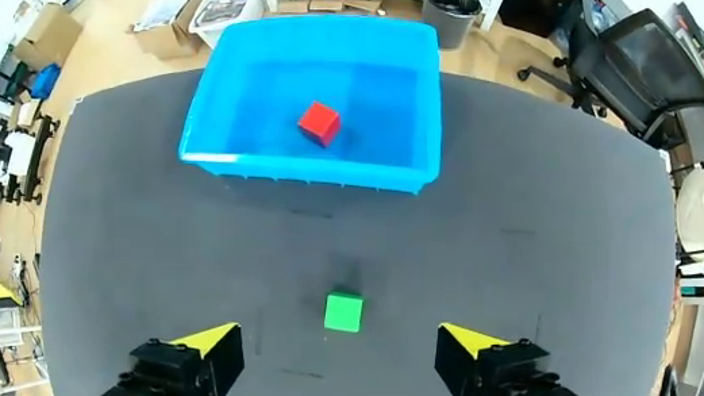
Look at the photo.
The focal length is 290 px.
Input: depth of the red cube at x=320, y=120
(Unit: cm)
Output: About 25.3 centimetres.
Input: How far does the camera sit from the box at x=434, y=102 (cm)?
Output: About 20.9 centimetres.
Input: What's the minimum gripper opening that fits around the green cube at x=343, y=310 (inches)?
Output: About 1.3 inches.
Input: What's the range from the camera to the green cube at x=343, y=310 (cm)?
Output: About 23.5 centimetres.
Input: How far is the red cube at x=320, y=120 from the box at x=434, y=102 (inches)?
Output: About 4.1 inches.
